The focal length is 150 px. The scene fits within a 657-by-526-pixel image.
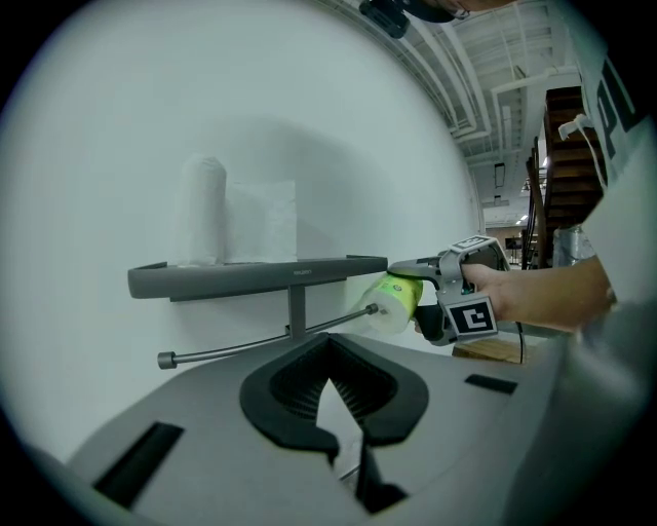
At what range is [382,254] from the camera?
1.141ft

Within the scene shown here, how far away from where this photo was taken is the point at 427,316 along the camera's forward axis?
0.753 feet

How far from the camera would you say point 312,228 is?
243mm

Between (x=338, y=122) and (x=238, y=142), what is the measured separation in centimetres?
20.5

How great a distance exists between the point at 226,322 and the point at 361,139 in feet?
1.40

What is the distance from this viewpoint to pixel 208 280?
9.7 centimetres

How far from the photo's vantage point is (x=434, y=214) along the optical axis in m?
0.50

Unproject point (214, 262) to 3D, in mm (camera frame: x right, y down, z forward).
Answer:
(-105, 1, 124)

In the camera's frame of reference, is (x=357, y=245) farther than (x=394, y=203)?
No

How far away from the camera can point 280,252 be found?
17.5 cm

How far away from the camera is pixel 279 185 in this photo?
0.18m

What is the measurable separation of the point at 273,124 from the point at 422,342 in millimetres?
766

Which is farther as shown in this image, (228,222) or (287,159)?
(287,159)

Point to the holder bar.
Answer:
(258, 343)

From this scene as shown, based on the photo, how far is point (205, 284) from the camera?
0.314 ft

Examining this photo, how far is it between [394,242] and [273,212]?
302mm

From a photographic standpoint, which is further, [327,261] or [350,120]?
[350,120]

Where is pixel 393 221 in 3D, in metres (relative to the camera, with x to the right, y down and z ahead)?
(0.162, -0.101, 0.363)
